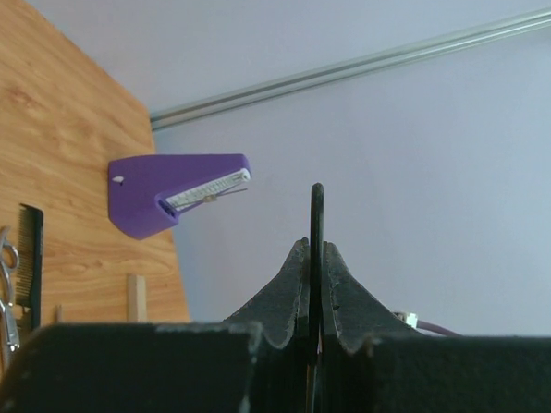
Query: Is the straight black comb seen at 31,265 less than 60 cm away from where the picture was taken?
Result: yes
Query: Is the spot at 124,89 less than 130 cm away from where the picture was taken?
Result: yes
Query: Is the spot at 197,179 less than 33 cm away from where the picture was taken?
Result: no
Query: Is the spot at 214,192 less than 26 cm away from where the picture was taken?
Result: no
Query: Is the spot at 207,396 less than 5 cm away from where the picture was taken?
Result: yes
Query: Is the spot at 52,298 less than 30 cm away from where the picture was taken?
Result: no
